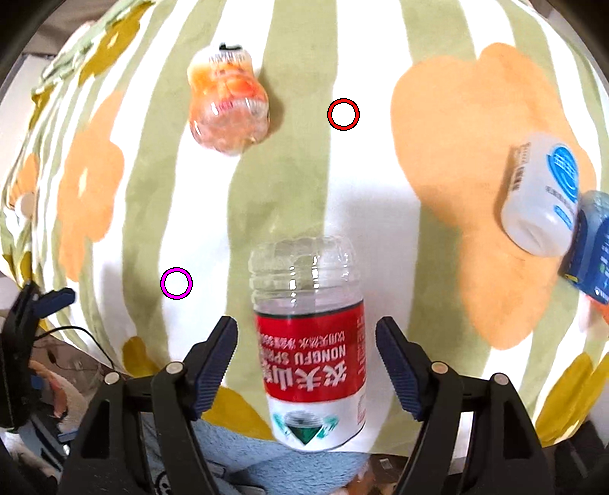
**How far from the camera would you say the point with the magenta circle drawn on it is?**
16 cm

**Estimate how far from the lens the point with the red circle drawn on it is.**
13 cm

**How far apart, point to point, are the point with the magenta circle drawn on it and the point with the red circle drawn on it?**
17 cm

